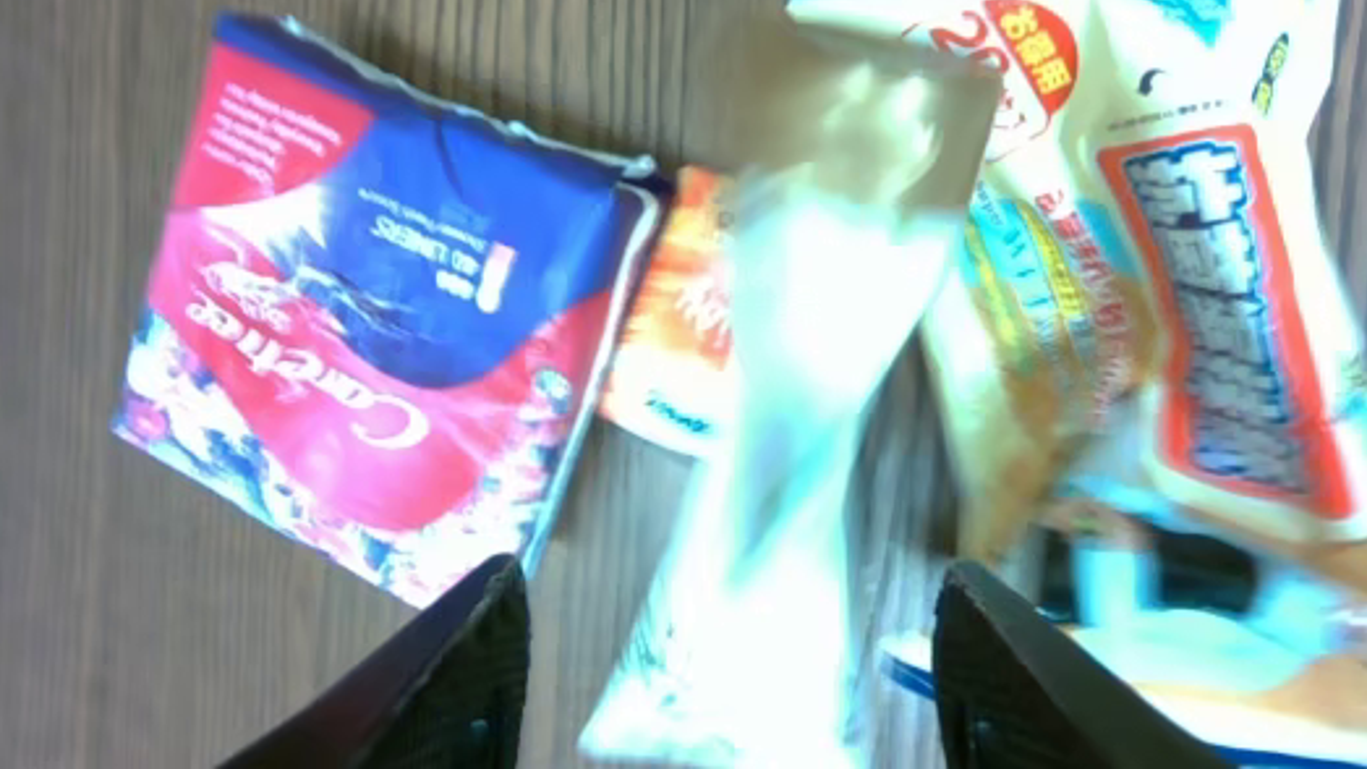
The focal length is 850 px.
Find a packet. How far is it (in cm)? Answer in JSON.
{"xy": [401, 247], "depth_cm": 21.3}
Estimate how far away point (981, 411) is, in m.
0.218
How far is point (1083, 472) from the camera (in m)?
0.211
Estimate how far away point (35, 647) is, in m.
0.308
